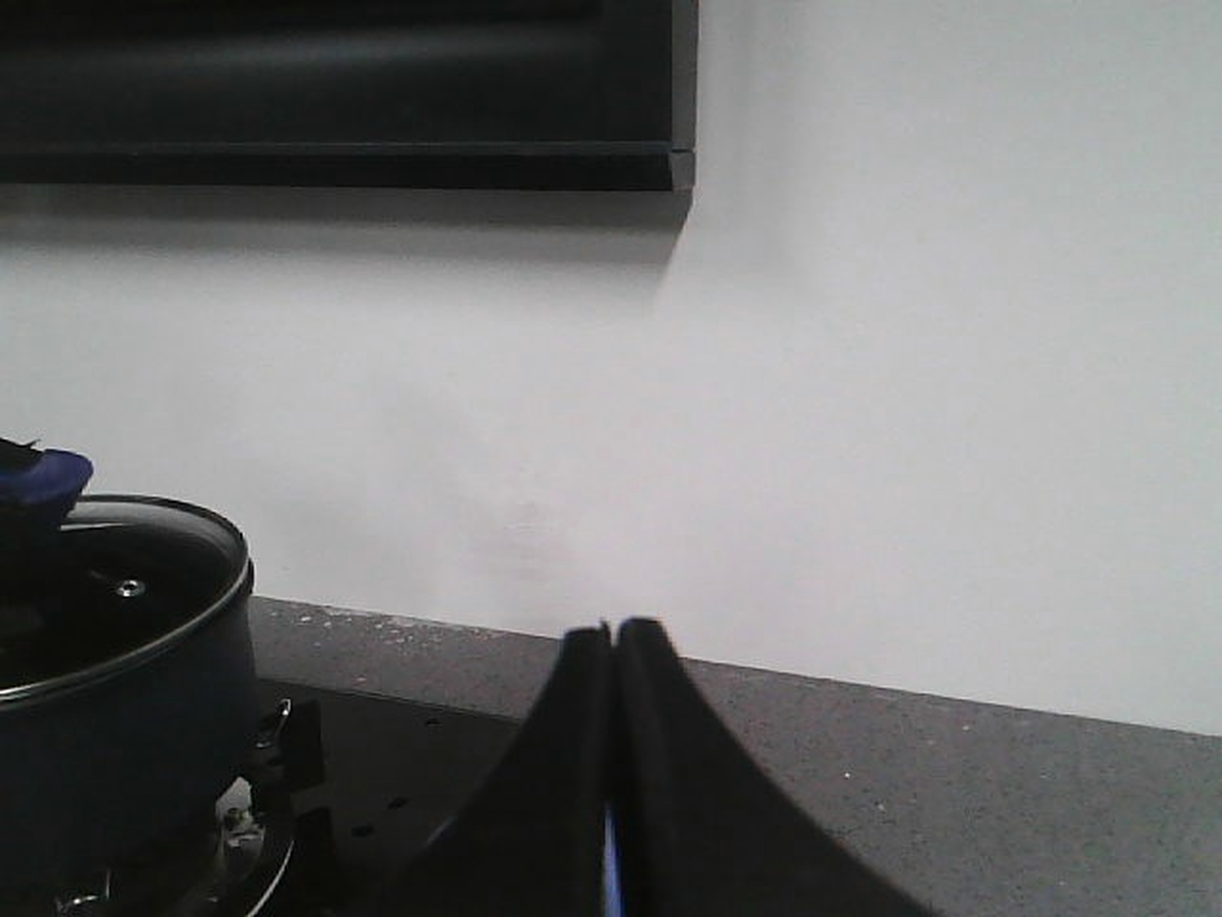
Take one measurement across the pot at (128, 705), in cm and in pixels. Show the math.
Real size ≈ 16.1 cm
Opposite edges: (129, 497), (129, 854)
Apparent size = 854 - 497 = 357 px
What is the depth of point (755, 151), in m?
0.499
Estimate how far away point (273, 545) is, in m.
0.674
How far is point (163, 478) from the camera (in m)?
0.681
